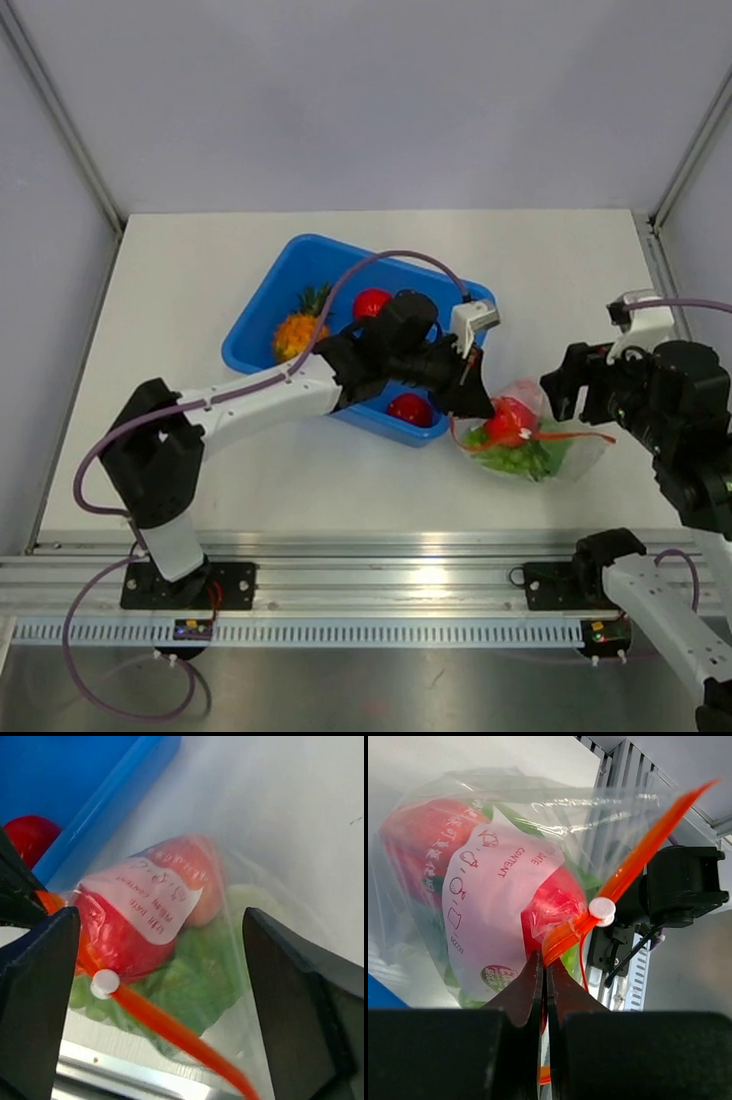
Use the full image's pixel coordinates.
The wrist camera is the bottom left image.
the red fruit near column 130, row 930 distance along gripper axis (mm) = 45
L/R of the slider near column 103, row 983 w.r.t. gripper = left
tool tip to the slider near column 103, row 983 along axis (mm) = 16
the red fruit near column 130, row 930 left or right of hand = left
